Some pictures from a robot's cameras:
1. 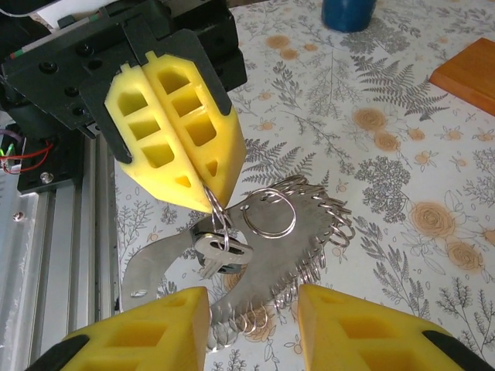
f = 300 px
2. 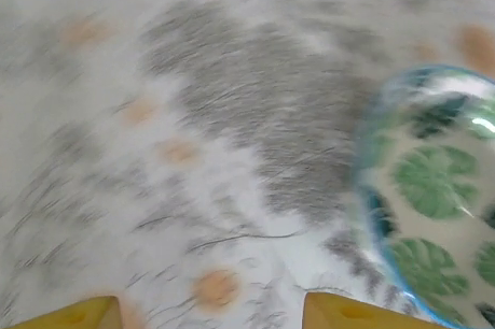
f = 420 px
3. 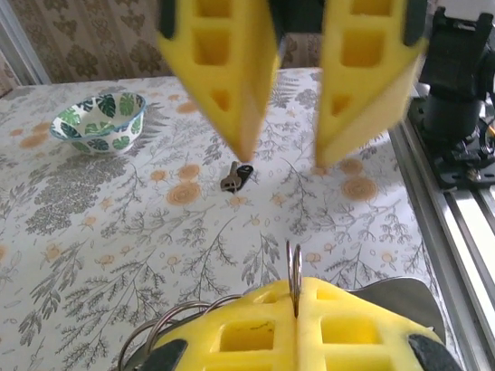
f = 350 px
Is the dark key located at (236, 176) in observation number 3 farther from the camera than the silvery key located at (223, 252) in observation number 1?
yes
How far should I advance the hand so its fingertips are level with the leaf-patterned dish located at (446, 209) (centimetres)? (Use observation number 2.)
~12.7 cm
